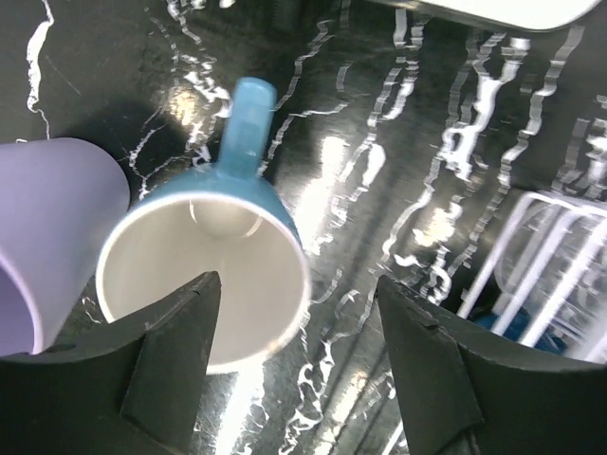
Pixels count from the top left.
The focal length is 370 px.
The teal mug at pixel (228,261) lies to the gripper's left.
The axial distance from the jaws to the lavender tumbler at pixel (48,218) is 7 mm.
